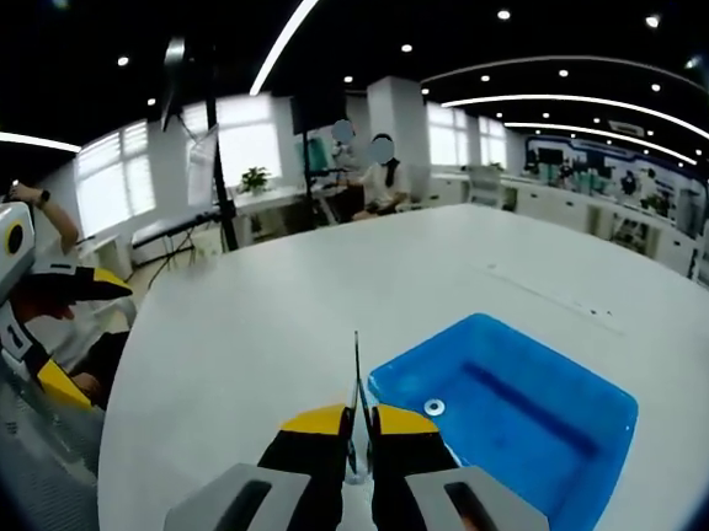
Out of the spot at pixel (376, 173) and the container located at (539, 434), the one further from the camera is the spot at pixel (376, 173).
Out of the spot at pixel (419, 232) and the spot at pixel (398, 298), the one further from the camera is the spot at pixel (419, 232).
Out of the spot at pixel (208, 216) and the spot at pixel (175, 145), the one further from the camera is the spot at pixel (175, 145).
Out of the spot at pixel (511, 186) and the spot at pixel (219, 266), the one further from the camera is the spot at pixel (511, 186).
